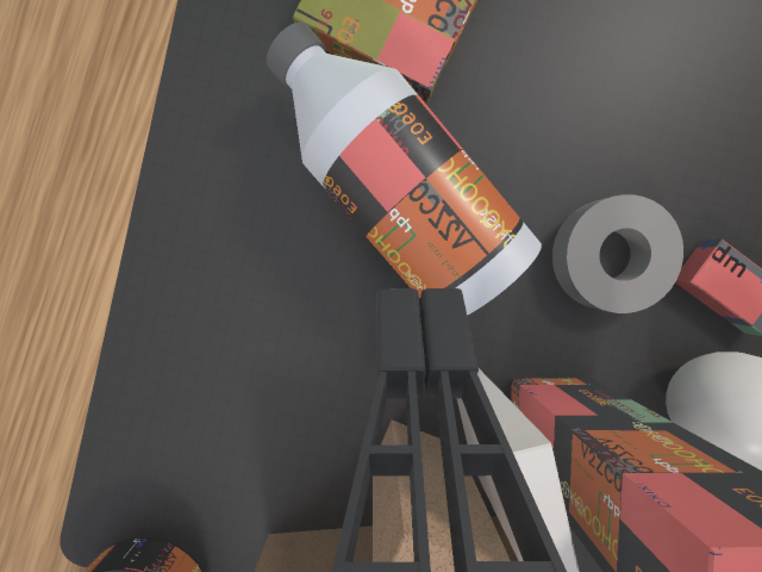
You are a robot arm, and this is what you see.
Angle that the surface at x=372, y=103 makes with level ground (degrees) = 11 deg
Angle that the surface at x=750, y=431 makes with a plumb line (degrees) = 54 deg
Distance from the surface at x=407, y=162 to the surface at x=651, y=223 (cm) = 16.2 cm
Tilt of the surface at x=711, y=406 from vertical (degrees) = 27 deg
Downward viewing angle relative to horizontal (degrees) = 86 deg
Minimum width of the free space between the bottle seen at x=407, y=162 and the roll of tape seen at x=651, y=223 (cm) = 2.9 cm
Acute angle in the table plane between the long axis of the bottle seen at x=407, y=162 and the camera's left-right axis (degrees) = 49 deg
